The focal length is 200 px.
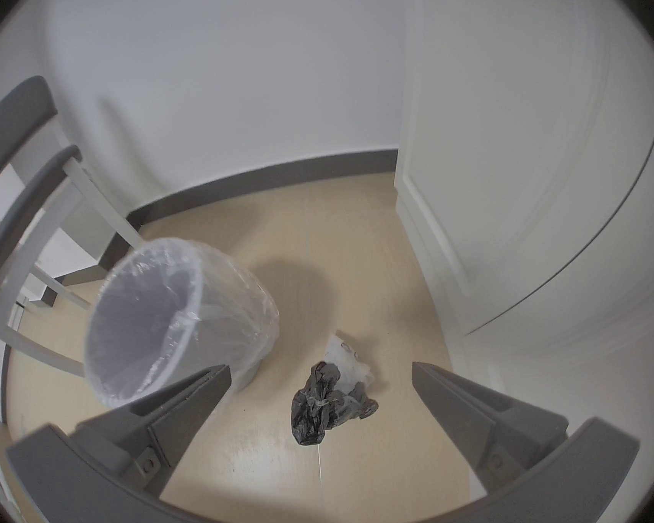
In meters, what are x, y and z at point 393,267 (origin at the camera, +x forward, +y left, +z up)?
(0.457, -0.158, -0.013)

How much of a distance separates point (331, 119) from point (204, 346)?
63.4 cm

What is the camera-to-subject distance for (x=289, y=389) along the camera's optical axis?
321 millimetres

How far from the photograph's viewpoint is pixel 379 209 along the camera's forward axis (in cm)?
57.4

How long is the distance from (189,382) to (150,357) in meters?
0.307

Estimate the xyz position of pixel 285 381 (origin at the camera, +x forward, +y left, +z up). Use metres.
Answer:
(0.331, 0.077, -0.227)

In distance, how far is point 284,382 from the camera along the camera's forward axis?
0.330 m

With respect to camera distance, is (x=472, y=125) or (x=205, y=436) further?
(x=205, y=436)

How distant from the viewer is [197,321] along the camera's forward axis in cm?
16.1

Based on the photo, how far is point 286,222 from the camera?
0.578 meters

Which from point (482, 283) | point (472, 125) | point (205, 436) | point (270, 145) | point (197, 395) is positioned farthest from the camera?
point (270, 145)

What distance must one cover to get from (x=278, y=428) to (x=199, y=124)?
80.1cm

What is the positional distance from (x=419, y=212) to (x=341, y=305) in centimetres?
25.1

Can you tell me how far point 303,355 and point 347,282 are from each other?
186mm

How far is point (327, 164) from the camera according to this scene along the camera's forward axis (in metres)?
0.638

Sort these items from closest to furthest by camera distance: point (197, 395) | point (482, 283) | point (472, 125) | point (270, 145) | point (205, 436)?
point (197, 395) → point (472, 125) → point (482, 283) → point (205, 436) → point (270, 145)

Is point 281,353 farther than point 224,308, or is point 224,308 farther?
point 281,353

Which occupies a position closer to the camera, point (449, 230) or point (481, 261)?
point (481, 261)

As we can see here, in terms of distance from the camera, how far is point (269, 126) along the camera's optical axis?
51.3 cm

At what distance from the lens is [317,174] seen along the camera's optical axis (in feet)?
2.180

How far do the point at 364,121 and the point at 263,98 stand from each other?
11.89 inches

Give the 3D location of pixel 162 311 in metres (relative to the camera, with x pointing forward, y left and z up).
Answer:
(0.273, 0.286, -0.085)

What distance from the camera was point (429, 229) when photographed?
34.8 centimetres
